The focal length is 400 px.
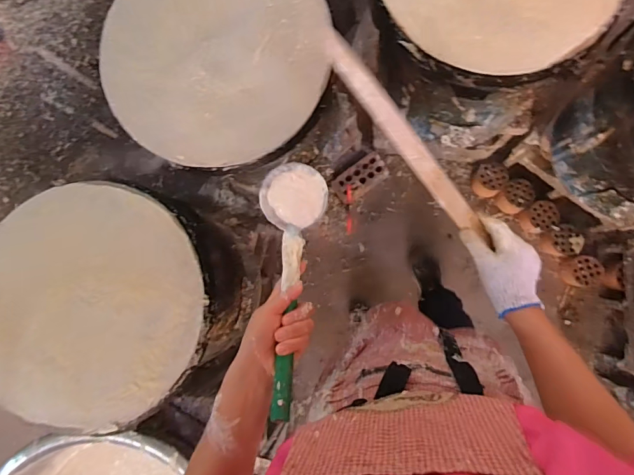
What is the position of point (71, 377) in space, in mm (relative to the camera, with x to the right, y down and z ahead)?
(-355, 202, 616)

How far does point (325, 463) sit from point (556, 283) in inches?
47.71

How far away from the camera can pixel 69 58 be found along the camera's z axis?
858 millimetres

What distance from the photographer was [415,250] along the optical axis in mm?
1341

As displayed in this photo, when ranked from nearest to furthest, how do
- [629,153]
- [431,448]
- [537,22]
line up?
[431,448] < [537,22] < [629,153]

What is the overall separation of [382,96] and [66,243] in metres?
0.528

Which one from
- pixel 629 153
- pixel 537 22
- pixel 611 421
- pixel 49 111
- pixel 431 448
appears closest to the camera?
pixel 431 448

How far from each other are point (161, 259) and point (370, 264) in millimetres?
884

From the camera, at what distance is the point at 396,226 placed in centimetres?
137.3

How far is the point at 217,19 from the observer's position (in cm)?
62.3

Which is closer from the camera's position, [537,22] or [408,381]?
[408,381]

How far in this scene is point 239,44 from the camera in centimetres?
62.2

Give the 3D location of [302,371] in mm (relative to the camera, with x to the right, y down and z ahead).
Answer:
(-43, 433, 1337)

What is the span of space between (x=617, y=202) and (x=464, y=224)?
483 millimetres

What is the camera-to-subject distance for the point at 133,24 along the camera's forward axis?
2.040 feet

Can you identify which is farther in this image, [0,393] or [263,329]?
[0,393]

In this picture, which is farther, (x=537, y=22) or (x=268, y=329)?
(x=537, y=22)

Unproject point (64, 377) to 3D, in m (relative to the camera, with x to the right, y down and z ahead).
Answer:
(-0.364, 0.202, 0.614)

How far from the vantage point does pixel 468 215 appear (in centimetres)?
53.6

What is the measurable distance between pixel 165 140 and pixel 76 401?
0.402 meters

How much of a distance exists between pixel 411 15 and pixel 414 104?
24.2 cm

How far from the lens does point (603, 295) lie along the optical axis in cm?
119.2

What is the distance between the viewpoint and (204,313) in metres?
0.613
